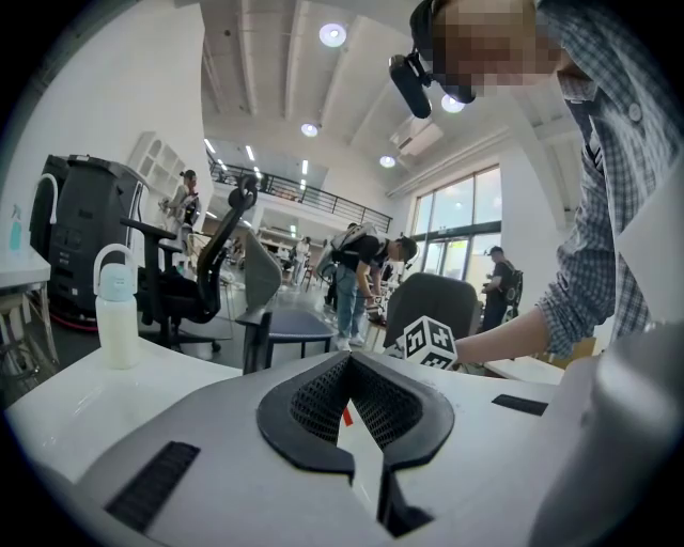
How far back from the lens is the point at x=483, y=198 (centimetres)? -> 318 centimetres
Camera distance of the point at x=300, y=301 (centimetres)? -> 295 centimetres
Distance from the point at x=456, y=262 to the point at x=466, y=262 (centimetres)? -> 32 centimetres
What is the true 3D distance from the point at x=345, y=199 to the point at x=483, y=198 (centimetres)? -> 411 centimetres
Taking depth into account, what's the distance between the point at x=300, y=277 and the point at x=300, y=301 (centimetres)? -> 136 centimetres
From the viewpoint of this shot, is the point at x=453, y=267 under 200 centimetres away? -> nope
How far into the scene is the point at x=300, y=277, counting from the camera (centimetres)? -> 419 centimetres
